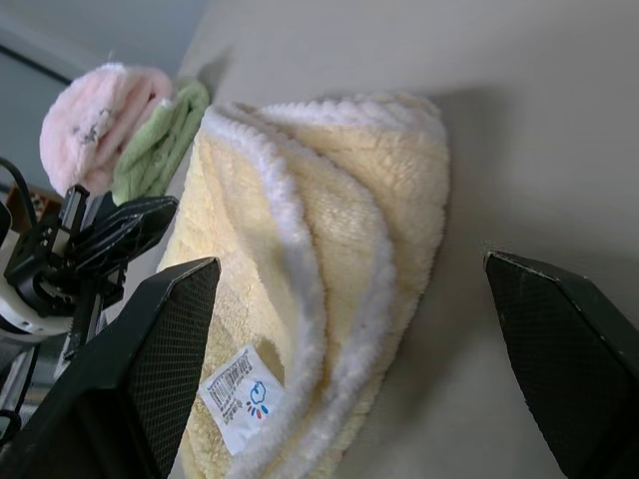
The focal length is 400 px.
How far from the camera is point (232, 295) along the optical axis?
15.6 cm

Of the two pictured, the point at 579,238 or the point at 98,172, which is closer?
the point at 579,238

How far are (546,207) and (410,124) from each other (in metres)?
0.041

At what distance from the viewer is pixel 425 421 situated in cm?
9.7

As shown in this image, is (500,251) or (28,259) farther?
(28,259)

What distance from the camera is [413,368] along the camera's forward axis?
10.3 cm

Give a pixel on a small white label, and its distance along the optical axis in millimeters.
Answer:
[241, 398], 139 millimeters

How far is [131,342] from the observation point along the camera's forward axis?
0.061 metres

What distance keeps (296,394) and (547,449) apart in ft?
0.184

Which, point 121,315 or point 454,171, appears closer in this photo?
point 121,315

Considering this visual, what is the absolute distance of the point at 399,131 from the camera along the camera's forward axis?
109 millimetres

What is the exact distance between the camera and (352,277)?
10.1 centimetres

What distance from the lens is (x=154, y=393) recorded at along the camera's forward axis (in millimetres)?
64

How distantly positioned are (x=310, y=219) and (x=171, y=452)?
0.061 metres

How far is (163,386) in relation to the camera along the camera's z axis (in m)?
0.068

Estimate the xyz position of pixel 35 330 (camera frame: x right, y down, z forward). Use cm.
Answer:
(-16.5, 5.5, 22.9)

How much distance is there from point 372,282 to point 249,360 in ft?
0.214

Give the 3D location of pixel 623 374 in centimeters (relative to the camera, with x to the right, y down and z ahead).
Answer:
(4.7, 2.1, 5.9)
